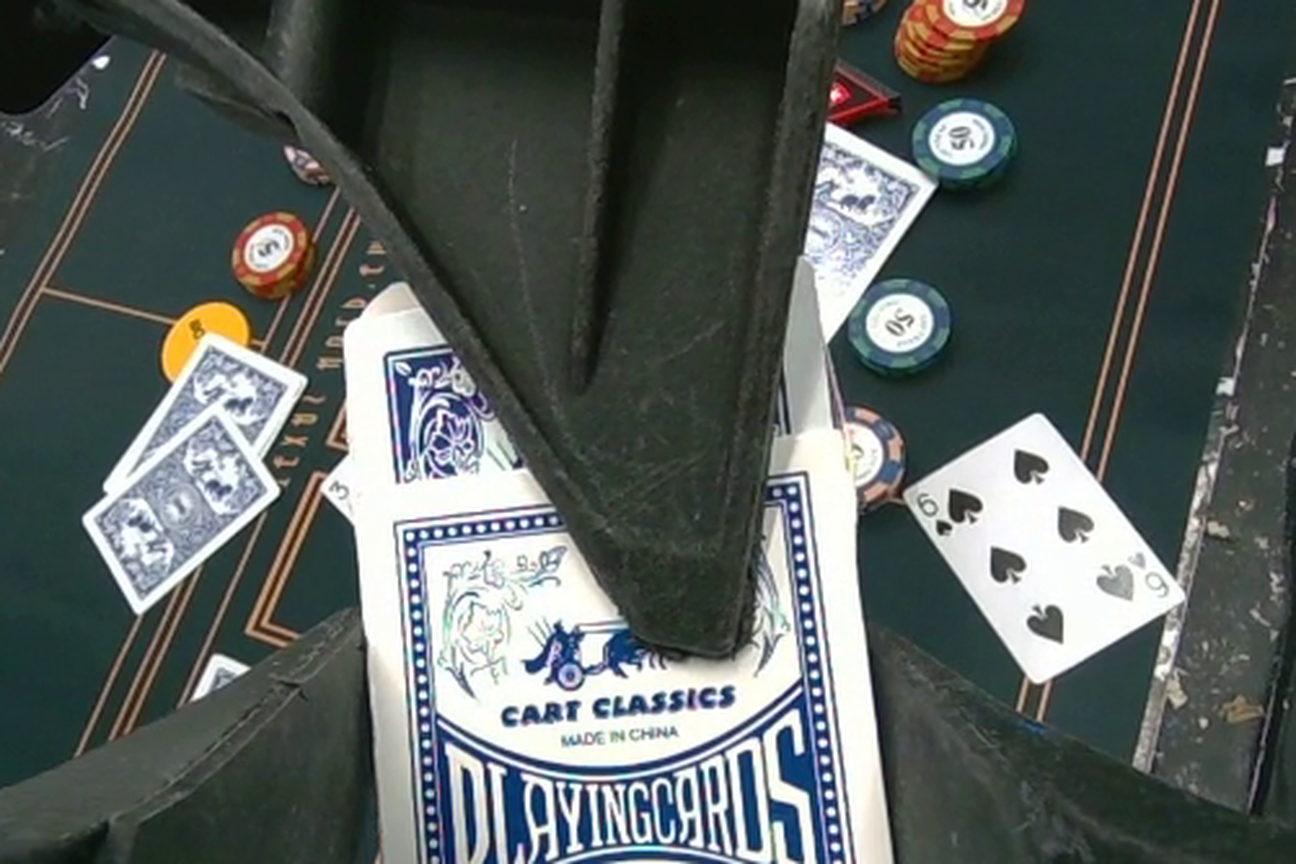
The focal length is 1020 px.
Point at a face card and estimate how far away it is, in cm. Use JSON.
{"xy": [1054, 565], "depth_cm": 37.6}
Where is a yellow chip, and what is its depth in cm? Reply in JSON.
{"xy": [216, 316], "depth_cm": 49.9}
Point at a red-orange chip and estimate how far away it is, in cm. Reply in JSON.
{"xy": [272, 252], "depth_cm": 49.2}
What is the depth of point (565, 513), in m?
0.127
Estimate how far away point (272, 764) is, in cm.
9.0
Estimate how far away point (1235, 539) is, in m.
0.368
